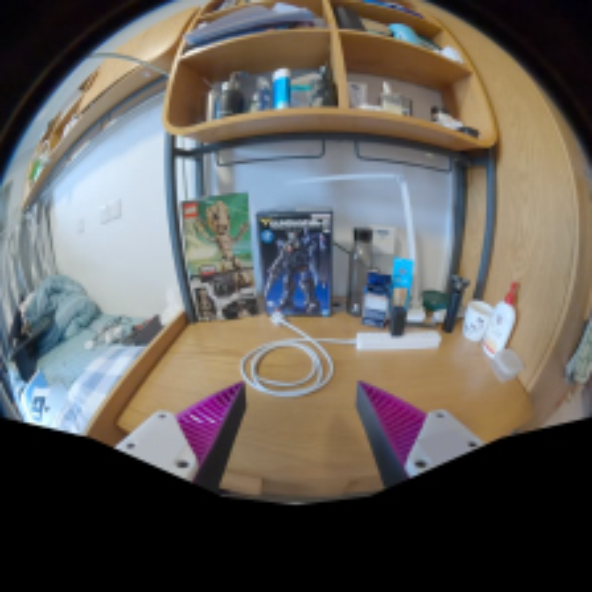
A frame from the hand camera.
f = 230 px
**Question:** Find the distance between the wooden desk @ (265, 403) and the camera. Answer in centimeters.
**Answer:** approx. 39.4 centimeters

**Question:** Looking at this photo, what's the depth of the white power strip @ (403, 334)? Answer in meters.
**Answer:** approx. 0.508 meters

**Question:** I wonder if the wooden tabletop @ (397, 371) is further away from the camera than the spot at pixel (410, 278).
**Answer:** no

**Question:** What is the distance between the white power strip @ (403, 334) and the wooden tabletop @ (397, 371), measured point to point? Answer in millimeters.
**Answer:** approx. 101 millimeters

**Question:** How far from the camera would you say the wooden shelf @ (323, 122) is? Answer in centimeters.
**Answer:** approx. 42.3 centimeters

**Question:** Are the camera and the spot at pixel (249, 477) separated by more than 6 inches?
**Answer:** yes

